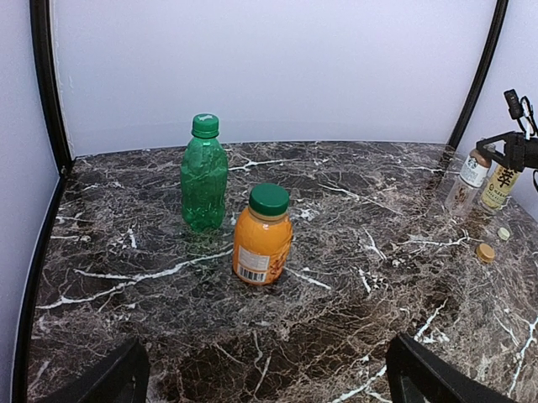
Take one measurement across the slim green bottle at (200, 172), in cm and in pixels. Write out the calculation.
Real size ~ 5.8 cm
Opposite edges: (181, 172), (228, 172)
Apparent size = 228 - 181 = 47 px
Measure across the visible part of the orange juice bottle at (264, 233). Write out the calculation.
Real size ~ 6.3 cm
Opposite edges: (234, 227), (291, 240)
Apparent size = sqrt((291 - 234)**2 + (240 - 227)**2) = 58 px
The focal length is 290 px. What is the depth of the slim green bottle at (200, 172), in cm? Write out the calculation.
Depth = focal length * real size / apparent size = 290 * 5.8 / 47 = 35.8 cm
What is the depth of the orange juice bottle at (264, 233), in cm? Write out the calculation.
Depth = focal length * real size / apparent size = 290 * 6.3 / 58 = 31.5 cm
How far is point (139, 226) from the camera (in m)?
0.388
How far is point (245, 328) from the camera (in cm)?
29.2
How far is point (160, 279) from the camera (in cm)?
32.6
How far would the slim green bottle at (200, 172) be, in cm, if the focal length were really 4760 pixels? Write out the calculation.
Depth = focal length * real size / apparent size = 4760 * 5.8 / 47 = 587.4 cm
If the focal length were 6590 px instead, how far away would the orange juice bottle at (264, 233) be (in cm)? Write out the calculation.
Depth = focal length * real size / apparent size = 6590 * 6.3 / 58 = 715.8 cm
